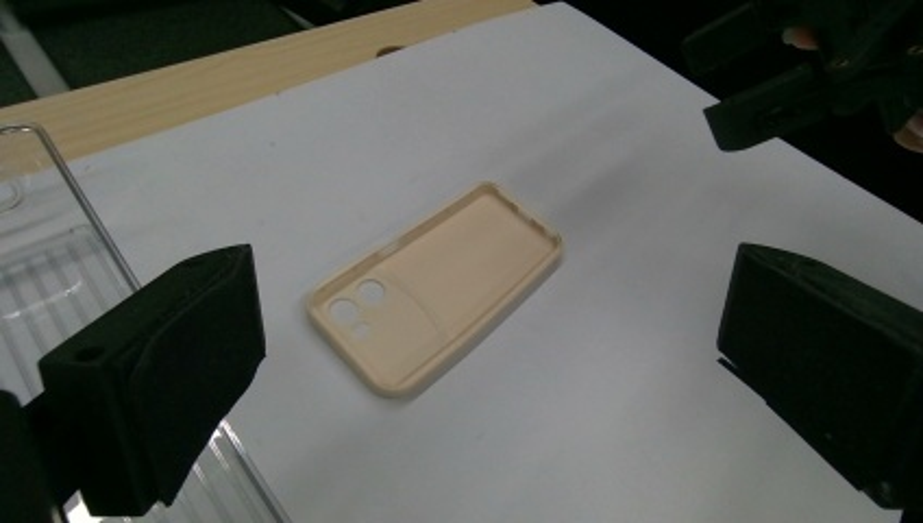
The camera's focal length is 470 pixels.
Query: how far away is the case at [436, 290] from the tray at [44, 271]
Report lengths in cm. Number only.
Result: 21.6
